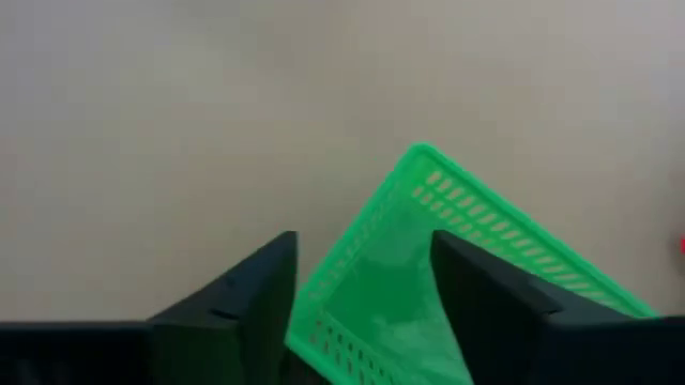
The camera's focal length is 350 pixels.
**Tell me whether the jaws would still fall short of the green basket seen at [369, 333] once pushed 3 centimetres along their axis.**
Yes.

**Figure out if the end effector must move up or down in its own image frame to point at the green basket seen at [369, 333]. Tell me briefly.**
Should be down.

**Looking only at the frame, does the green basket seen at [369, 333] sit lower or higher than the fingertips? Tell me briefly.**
In the frame, the green basket seen at [369, 333] appears lower than the fingertips.

